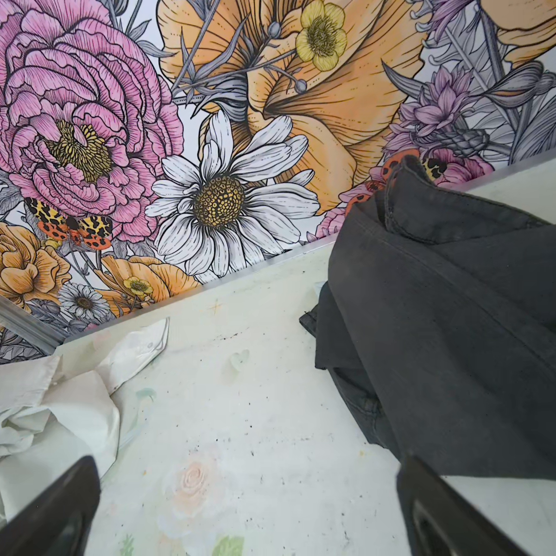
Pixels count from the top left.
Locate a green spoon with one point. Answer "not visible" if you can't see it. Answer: not visible
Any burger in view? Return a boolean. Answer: false
